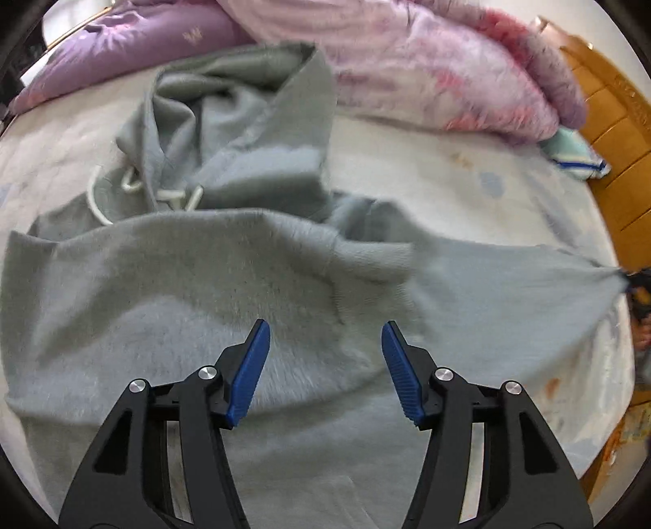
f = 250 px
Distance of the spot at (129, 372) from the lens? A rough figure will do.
10 cm
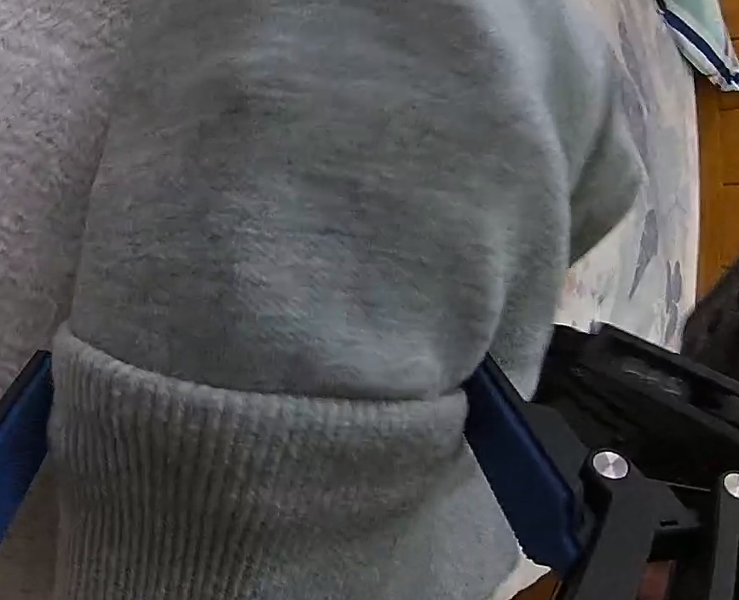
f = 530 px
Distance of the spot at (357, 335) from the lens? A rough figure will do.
9 cm
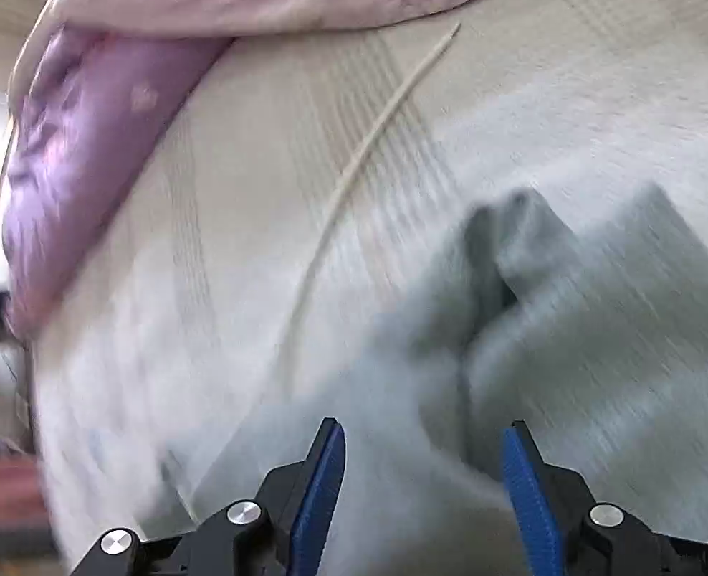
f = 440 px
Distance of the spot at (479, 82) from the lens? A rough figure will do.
24 cm
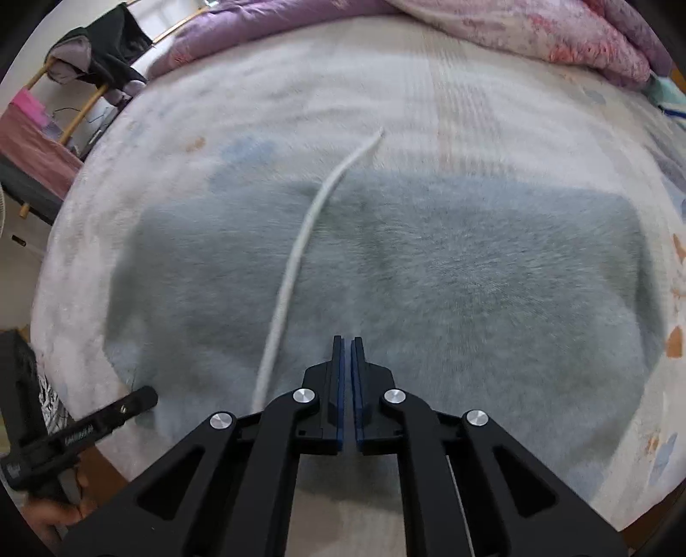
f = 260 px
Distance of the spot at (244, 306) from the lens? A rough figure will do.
17 cm
